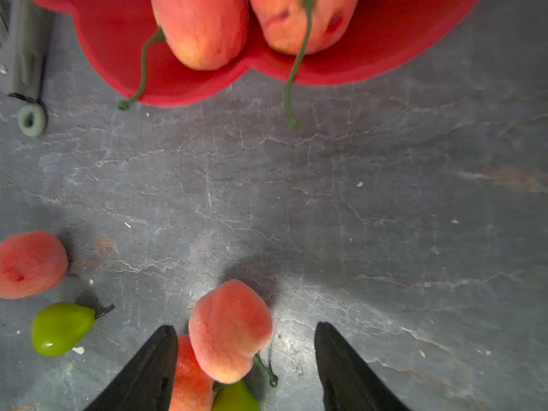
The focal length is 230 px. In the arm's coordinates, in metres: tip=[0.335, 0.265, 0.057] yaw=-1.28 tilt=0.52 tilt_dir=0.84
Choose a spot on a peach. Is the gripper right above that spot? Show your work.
Peach: at (230, 323)
Going straight down, the gripper lands at: (252, 316)
Error right in the image ≈ -0.009 m
Error up in the image ≈ -0.002 m
Image right, in the arm's axes = (cos(yaw), sin(yaw)) = (cos(-1.28), sin(-1.28)) = (0.287, -0.958)
Image up, in the arm's axes = (-sin(yaw), cos(yaw)) = (0.958, 0.287)
Move = error right · image right + error up · image up = -0.009 · (0.287, -0.958) + (-0.002) · (0.958, 0.287) = (-0.004, 0.008) m
New position = tip + move = (0.335, 0.265) + (-0.004, 0.008) = (0.331, 0.273) m
Length of the move = √((-0.004)² + 0.008²) = 0.009 m
Lined up (within 0.02 m)? 0.009 < 0.02, so yes
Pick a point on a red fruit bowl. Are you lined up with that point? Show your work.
Red fruit bowl: at (394, 29)
Going straight down, the gripper lands at: (252, 316)
Error right in the image ≈ 0.054 m
Error up in the image ≈ 0.107 m
Image right, in the arm's axes = (cos(yaw), sin(yaw)) = (cos(-1.28), sin(-1.28)) = (0.287, -0.958)
Image up, in the arm's axes = (-sin(yaw), cos(yaw)) = (0.958, 0.287)
Move = error right · image right + error up · image up = 0.054 · (0.287, -0.958) + 0.107 · (0.958, 0.287) = (0.118, -0.021) m
New position = tip + move = (0.335, 0.265) + (0.118, -0.021) = (0.453, 0.244) m
Length of the move = √(0.118² + (-0.021)²) = 0.120 m
Lined up (within 0.02 m)? 0.120 ≥ 0.02, so no
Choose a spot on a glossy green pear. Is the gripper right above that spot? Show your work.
Glossy green pear: at (63, 321)
Going straight down, the gripper lands at: (252, 316)
Error right in the image ≈ -0.131 m
Error up in the image ≈ -0.025 m
Image right, in the arm's axes = (cos(yaw), sin(yaw)) = (cos(-1.28), sin(-1.28)) = (0.287, -0.958)
Image up, in the arm's axes = (-sin(yaw), cos(yaw)) = (0.958, 0.287)
Move = error right · image right + error up · image up = -0.131 · (0.287, -0.958) + (-0.025) · (0.958, 0.287) = (-0.062, 0.118) m
New position = tip + move = (0.335, 0.265) + (-0.062, 0.118) = (0.273, 0.383) m
Length of the move = √((-0.062)² + 0.118²) = 0.133 m
Lined up (within 0.02 m)? 0.133 ≥ 0.02, so no
